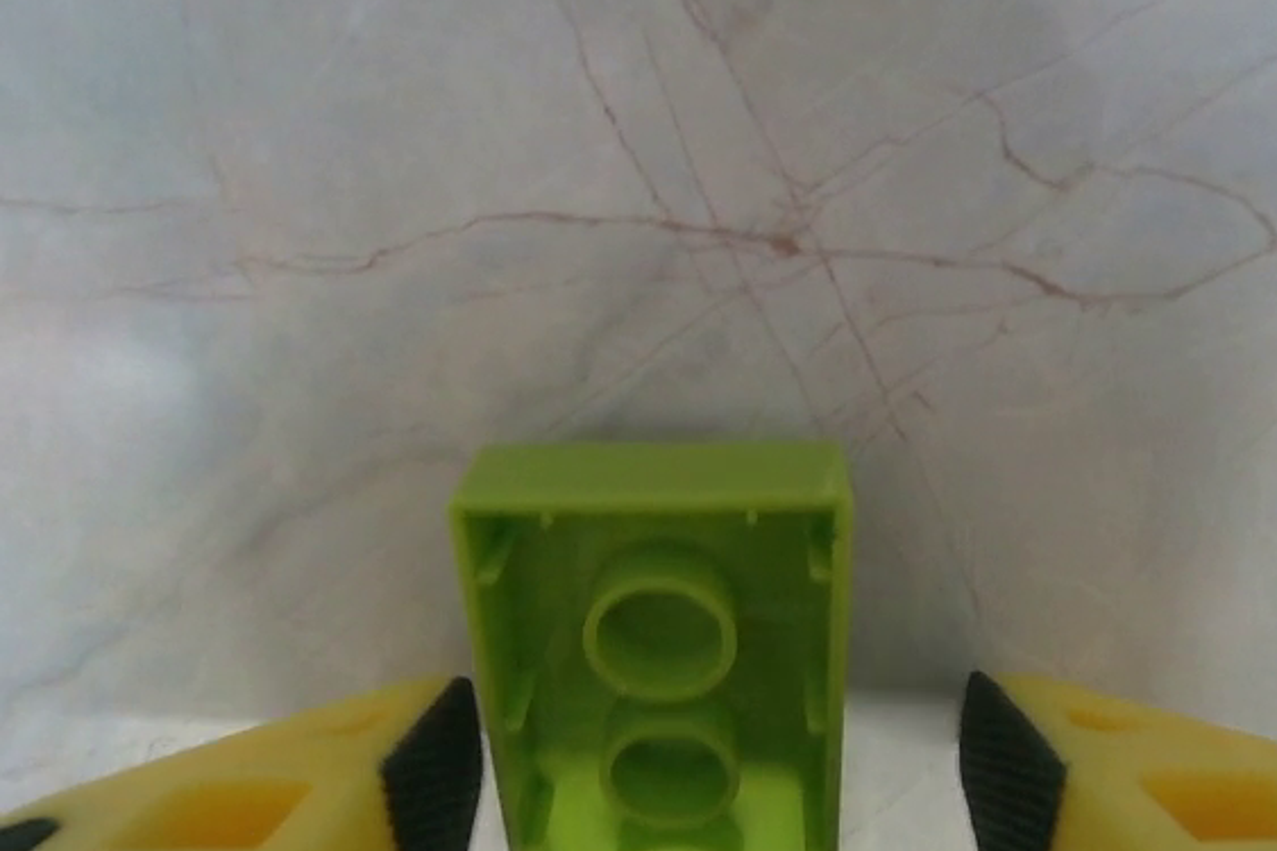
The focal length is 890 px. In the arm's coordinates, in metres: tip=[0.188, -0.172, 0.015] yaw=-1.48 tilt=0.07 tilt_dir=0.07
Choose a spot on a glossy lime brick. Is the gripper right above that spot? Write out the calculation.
Glossy lime brick: at (658, 586)
Where the gripper would land: (720, 721)
Gap right in the image ~ -0.005 m
Gap up in the image ~ 0.025 m
Image right, in the arm's axes = (cos(yaw), sin(yaw)) = (cos(-1.48), sin(-1.48)) = (0.091, -0.996)
Image up, in the arm's axes = (-sin(yaw), cos(yaw)) = (0.996, 0.091)
Move = gap right * image right + gap up * image up = -0.005 * (0.091, -0.996) + 0.025 * (0.996, 0.091) = (0.024, 0.007) m
Goal = tip + move = (0.188, -0.172) + (0.024, 0.007) = (0.212, -0.165) m
Length of the move = sqrt(0.024**2 + 0.007**2) = 0.025 m
Lined up (within 0.02 m)? 0.025 >= 0.02, so no
